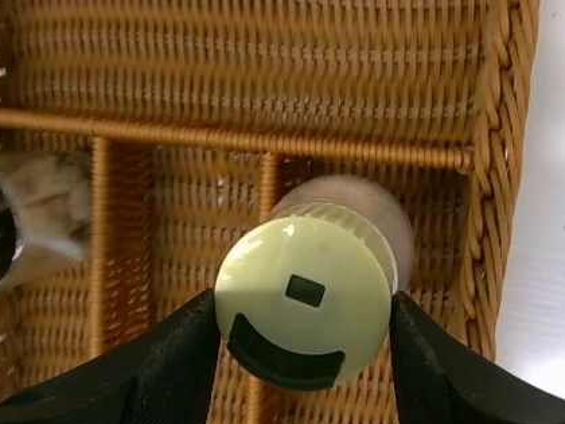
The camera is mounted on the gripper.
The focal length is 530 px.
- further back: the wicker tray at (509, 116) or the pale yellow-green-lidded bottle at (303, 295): wicker tray
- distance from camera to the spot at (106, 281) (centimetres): 27.0
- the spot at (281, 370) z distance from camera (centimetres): 13.5
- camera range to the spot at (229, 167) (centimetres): 29.3
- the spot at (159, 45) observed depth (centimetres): 29.4
